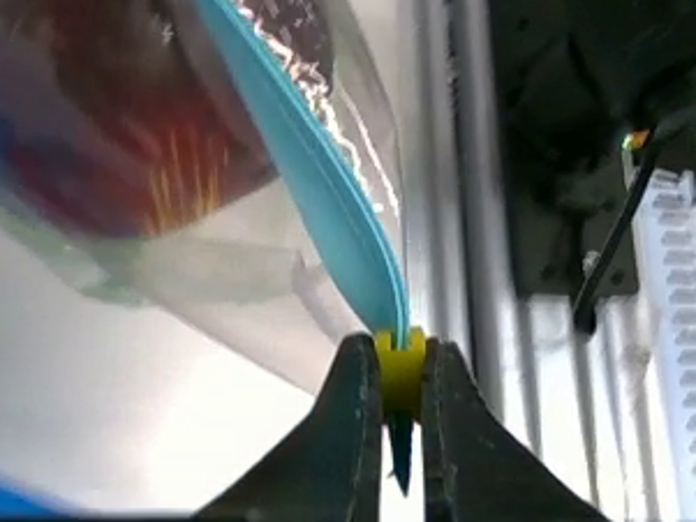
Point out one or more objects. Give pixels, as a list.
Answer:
- dark purple-red fruit (63, 10)
- zipper (218, 10)

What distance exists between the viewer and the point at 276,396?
1.293 feet

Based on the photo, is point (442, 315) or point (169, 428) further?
point (442, 315)

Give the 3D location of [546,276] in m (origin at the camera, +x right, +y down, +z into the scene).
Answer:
(0.098, 0.007, 0.439)

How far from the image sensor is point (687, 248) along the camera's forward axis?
47.9cm

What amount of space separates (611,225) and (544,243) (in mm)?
40

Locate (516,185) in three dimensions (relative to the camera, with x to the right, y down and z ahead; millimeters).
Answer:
(85, -38, 449)

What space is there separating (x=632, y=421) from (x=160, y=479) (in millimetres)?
226

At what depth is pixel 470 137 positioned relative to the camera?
46.5cm

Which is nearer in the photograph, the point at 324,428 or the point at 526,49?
the point at 324,428

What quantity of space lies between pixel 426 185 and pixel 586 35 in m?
0.117

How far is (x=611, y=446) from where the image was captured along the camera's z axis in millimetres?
430

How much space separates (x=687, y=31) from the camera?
33.6 cm

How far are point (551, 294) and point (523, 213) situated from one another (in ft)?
0.139

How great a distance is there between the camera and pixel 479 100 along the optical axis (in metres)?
0.468

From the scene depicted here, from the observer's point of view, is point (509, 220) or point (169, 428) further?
point (509, 220)

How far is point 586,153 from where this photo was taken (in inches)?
17.46

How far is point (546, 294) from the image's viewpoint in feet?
1.442
